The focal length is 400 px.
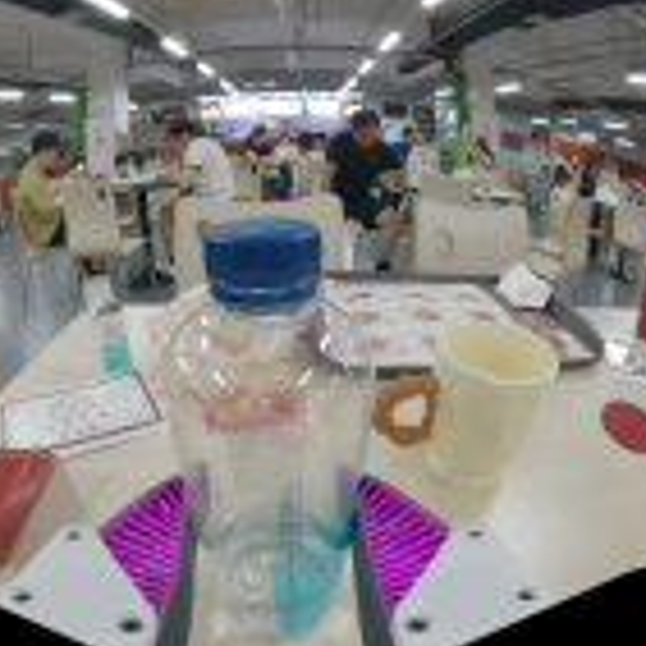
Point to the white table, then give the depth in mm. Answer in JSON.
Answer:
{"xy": [542, 501], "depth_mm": 253}

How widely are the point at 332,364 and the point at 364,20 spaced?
22.930 feet

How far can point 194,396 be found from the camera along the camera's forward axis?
0.08 meters

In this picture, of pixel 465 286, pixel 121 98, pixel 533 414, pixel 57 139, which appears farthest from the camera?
pixel 121 98

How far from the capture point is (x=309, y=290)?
92mm

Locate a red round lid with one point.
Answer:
(634, 423)

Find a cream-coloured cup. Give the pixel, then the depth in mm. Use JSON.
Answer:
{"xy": [483, 400], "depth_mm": 234}

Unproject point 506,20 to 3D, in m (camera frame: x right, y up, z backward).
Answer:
(2.532, 3.853, -3.555)

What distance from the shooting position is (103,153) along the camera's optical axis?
5.48m

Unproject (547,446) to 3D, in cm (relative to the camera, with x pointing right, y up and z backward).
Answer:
(20.8, -11.1, -31.0)

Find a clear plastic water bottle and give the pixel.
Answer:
[268, 432]

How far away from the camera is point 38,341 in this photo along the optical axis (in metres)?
2.11

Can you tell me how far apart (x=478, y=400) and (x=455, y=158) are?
2.47 meters

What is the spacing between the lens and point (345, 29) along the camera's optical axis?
5.45 m

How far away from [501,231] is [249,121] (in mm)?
7509

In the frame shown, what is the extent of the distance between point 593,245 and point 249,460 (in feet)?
16.88

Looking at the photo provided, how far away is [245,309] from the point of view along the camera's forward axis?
3.48 inches

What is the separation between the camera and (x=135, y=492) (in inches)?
9.96

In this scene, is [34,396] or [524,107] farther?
[524,107]

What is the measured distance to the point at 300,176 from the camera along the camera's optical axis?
324.6 cm

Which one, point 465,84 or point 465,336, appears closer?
point 465,336
